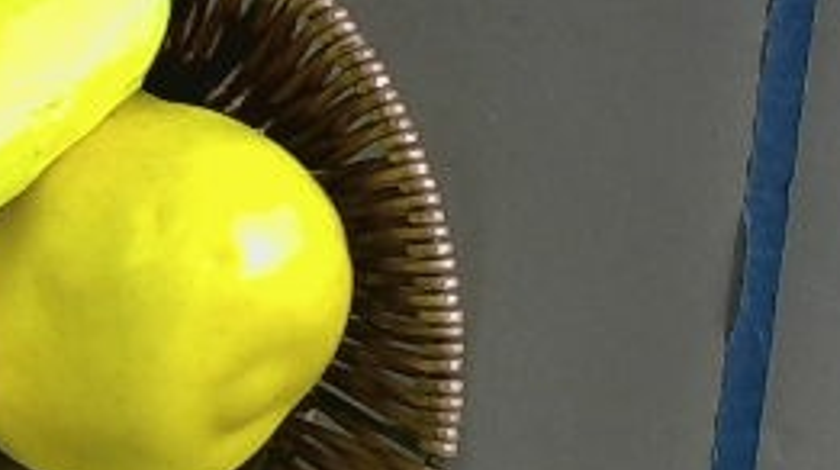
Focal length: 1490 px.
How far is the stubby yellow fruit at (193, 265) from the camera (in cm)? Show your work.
Physical size ≈ 7.7 cm
Opposite edges: (6, 453), (297, 162)
Apparent size = √((297 - 6)² + (453 - 162)²) = 412 px
Depth = focal length × physical size / apparent size = 1490 × 7.7 / 412 = 27.8 cm
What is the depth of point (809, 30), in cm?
33.9
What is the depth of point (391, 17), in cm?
34.0
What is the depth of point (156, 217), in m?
0.273
